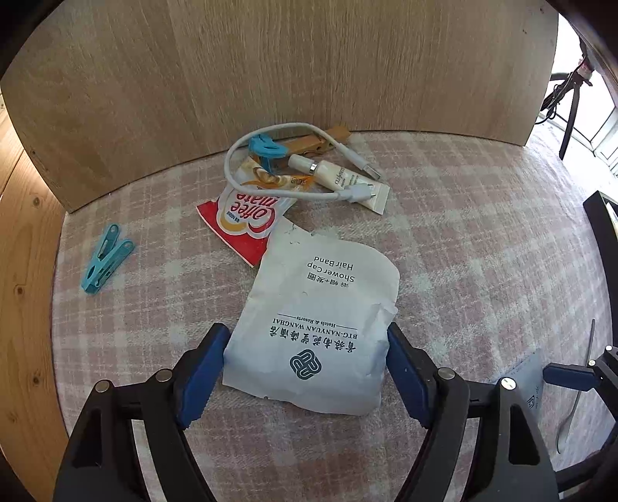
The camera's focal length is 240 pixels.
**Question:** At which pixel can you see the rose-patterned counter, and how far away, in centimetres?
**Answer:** No rose-patterned counter in view, so I can't say.

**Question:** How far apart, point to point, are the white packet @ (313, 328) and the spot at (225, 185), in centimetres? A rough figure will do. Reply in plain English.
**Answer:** Straight line: 11 centimeters.

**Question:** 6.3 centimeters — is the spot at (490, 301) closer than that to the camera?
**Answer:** No.

